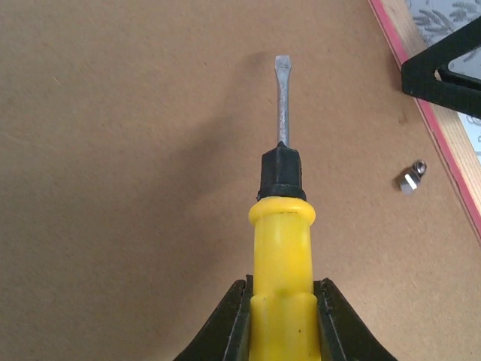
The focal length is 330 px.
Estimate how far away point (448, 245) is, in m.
0.17
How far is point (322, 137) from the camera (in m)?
0.15
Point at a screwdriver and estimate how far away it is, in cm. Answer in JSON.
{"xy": [283, 310], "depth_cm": 7.3}
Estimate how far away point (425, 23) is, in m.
0.19
